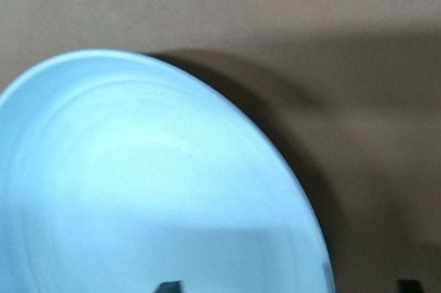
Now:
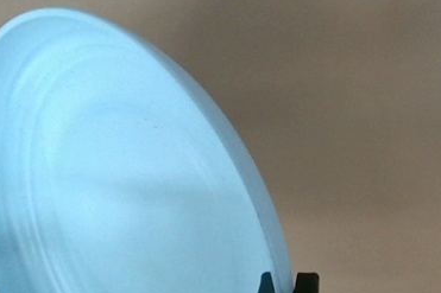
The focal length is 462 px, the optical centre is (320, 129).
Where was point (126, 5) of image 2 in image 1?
out of view
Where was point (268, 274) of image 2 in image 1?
on the gripper
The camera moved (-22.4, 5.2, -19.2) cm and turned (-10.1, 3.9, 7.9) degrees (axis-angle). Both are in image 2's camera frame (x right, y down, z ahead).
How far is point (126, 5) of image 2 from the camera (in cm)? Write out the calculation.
Match in image 1: out of view, so can't triangulate
Depth by eye ≈ 46.6 cm
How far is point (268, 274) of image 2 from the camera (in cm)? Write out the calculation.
Match in image 1: it moves with the camera, so can't triangulate
Depth by eye ≈ 15.4 cm
